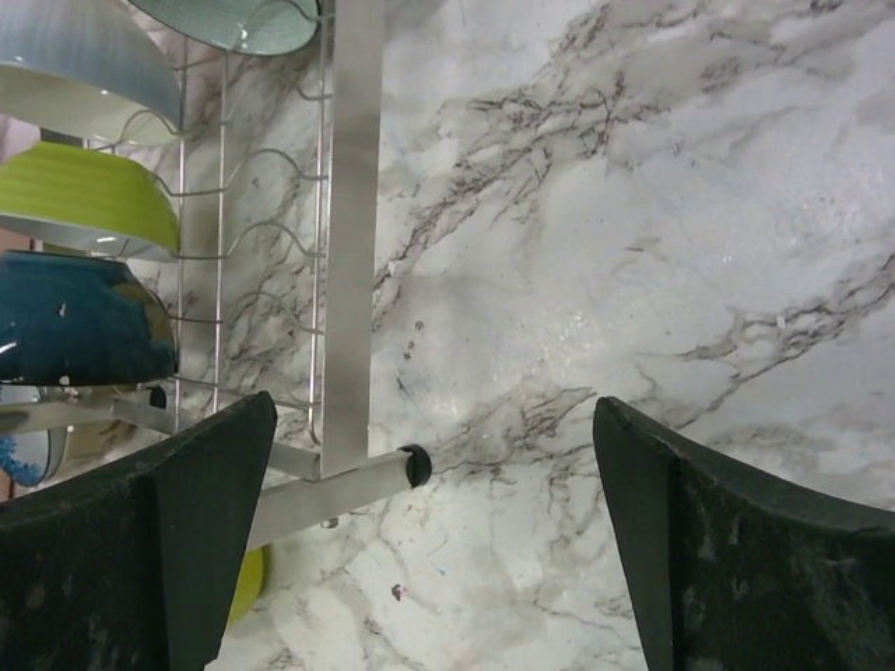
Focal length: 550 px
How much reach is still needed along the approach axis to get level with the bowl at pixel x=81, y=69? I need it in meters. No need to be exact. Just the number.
0.20
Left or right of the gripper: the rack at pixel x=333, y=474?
left
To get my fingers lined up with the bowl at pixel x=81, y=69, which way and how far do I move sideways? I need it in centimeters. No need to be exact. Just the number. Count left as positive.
18
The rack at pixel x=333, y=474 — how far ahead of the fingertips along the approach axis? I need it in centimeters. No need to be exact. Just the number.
3
